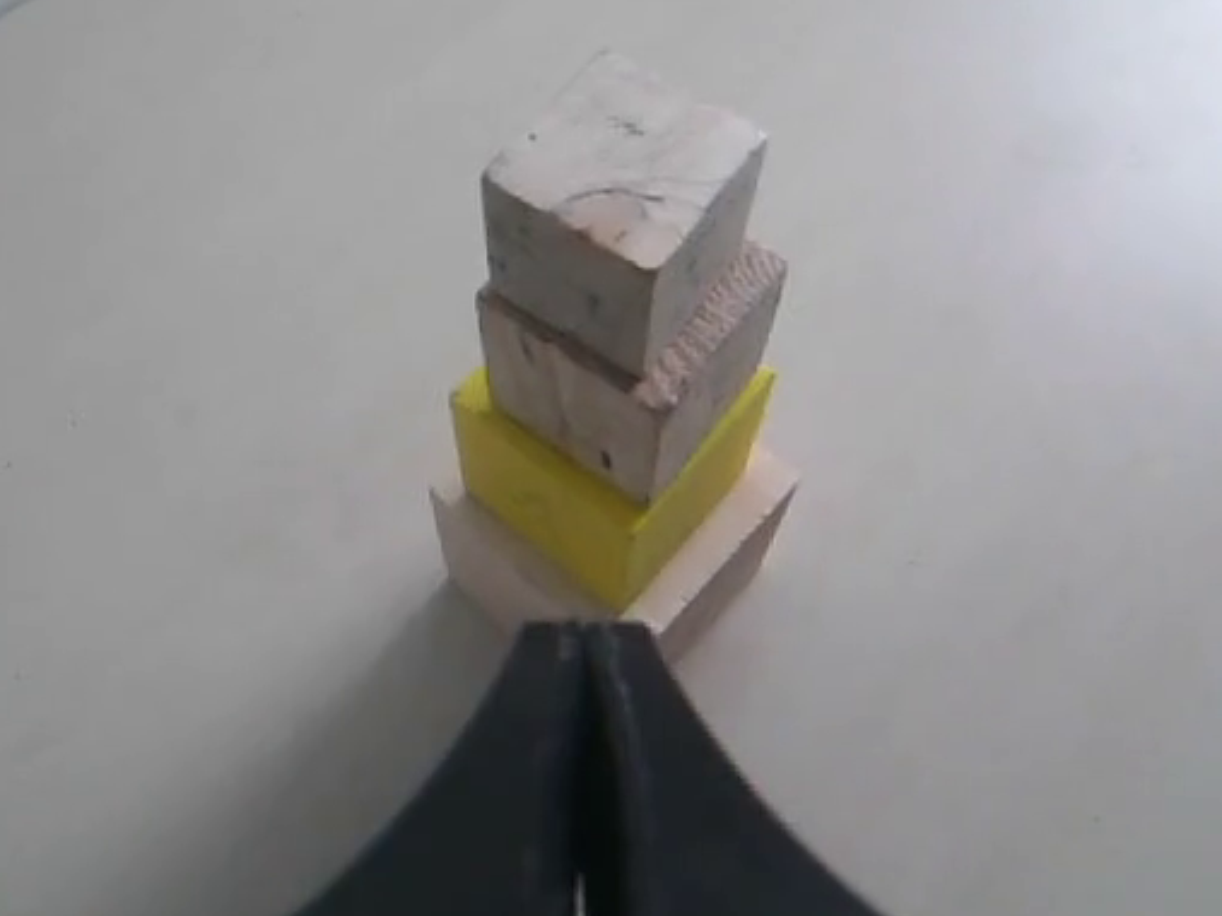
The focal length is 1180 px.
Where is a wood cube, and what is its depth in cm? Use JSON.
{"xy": [620, 201], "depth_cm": 21.4}
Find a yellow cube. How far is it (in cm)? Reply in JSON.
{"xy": [603, 538], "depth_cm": 28.9}
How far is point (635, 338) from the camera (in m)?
0.228
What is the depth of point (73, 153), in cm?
50.3
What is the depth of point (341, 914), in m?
0.068
